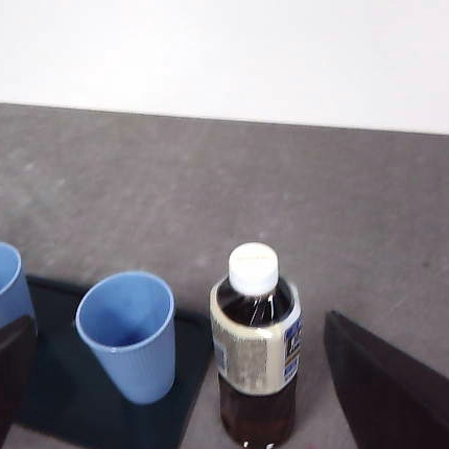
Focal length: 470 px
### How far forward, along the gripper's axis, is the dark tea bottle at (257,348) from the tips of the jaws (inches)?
Roughly 5.7 in.

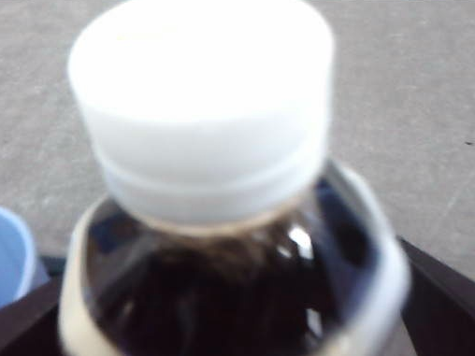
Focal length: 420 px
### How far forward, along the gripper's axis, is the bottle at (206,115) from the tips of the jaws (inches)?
Roughly 0.3 in.

